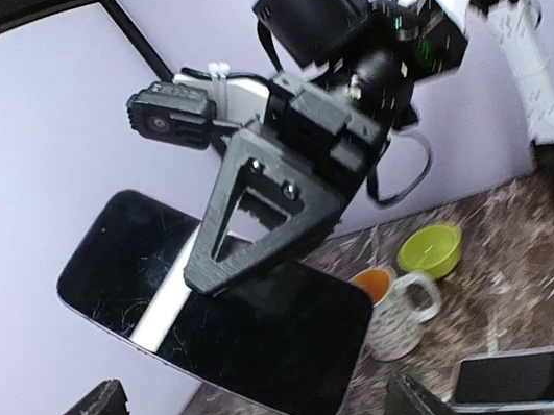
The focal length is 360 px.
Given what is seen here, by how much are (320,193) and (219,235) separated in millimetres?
50

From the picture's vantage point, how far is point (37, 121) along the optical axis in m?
0.639

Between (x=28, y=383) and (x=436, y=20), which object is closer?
(x=436, y=20)

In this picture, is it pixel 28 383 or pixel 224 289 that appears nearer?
pixel 224 289

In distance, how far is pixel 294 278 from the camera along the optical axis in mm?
163

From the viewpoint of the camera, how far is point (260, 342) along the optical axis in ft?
0.486

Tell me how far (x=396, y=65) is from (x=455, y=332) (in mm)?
394

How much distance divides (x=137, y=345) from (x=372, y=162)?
0.434 ft

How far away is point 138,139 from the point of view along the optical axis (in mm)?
823

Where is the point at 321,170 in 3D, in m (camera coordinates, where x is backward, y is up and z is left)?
(-0.164, 0.017, -0.021)

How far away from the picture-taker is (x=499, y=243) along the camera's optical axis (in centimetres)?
52.5

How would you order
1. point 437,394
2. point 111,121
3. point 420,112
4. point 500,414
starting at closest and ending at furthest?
point 500,414
point 437,394
point 420,112
point 111,121

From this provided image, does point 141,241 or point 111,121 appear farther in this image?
point 111,121

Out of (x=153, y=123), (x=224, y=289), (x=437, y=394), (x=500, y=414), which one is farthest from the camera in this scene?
(x=437, y=394)

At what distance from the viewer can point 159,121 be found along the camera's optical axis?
20.0 centimetres

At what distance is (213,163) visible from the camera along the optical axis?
3.217 ft

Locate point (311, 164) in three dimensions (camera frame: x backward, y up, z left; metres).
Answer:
(-0.169, 0.020, -0.016)

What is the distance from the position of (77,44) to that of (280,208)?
2.855 ft

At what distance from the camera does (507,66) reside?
22.39 inches

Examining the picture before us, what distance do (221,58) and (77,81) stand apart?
0.366m

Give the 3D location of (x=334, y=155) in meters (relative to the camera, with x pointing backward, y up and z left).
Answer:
(-0.155, 0.023, -0.025)

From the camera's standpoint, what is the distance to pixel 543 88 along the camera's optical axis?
360 millimetres

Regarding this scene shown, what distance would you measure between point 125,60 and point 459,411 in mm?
1026
